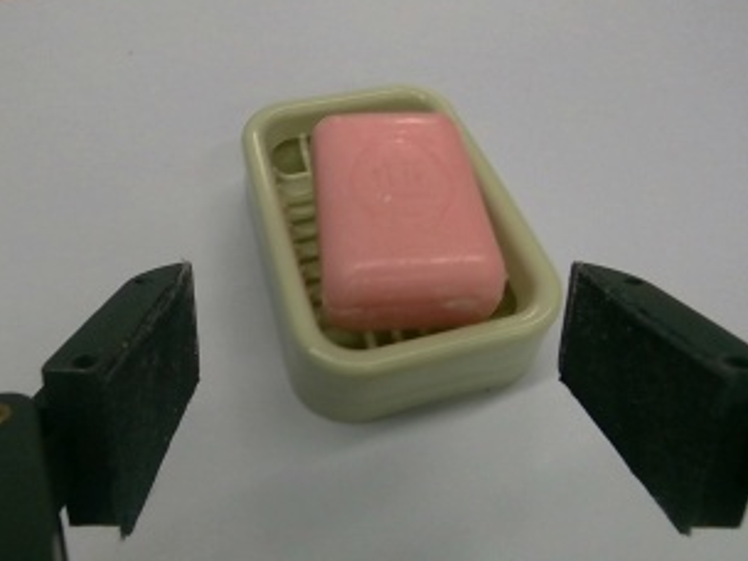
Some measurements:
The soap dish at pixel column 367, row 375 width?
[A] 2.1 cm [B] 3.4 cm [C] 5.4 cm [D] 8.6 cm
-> [D] 8.6 cm
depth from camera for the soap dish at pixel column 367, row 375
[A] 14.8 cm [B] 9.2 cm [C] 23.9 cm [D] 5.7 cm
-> [A] 14.8 cm
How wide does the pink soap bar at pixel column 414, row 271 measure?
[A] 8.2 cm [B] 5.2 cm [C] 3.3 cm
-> [B] 5.2 cm
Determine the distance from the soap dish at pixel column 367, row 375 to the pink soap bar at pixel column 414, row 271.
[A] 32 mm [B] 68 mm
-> [A] 32 mm
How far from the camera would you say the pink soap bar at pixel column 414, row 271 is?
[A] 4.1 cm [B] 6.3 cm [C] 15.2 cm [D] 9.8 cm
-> [C] 15.2 cm
